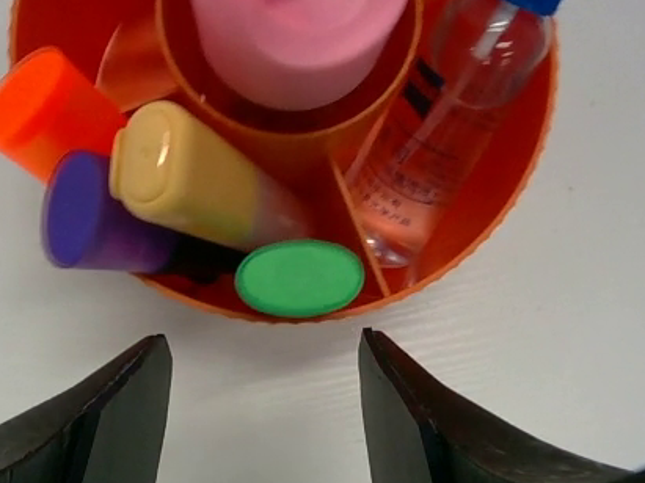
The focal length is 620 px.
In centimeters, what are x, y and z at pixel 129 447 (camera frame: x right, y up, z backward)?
(-3.4, -3.6, -10.5)

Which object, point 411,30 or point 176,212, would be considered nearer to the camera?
point 176,212

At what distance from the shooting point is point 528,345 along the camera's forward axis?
0.266 meters

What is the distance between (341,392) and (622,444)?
12.2 cm

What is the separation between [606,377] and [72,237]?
234mm

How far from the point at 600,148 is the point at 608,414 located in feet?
0.376

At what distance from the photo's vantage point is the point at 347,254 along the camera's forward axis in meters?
0.124

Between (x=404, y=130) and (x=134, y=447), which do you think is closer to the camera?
(x=134, y=447)

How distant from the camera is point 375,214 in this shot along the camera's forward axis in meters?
0.203

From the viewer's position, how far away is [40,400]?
0.244 m

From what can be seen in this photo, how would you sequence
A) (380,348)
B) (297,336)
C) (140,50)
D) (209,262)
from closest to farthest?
1. (380,348)
2. (209,262)
3. (140,50)
4. (297,336)

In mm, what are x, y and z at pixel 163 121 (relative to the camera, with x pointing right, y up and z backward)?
(-29, 22, -114)

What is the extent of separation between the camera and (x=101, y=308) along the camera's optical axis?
0.250 metres

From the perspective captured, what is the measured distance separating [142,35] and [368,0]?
128 mm

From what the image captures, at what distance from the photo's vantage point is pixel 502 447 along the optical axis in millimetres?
80

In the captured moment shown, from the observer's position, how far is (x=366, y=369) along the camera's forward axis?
0.137m

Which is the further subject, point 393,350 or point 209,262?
point 209,262

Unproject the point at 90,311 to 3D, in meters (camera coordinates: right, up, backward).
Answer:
(-0.096, -0.029, -0.249)

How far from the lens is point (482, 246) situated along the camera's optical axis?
0.268 meters

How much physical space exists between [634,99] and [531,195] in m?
0.064

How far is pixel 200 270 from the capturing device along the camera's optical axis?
15.8 centimetres

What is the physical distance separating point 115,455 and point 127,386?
0.013m

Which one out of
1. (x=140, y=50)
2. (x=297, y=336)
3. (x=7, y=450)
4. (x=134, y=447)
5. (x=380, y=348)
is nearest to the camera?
(x=7, y=450)
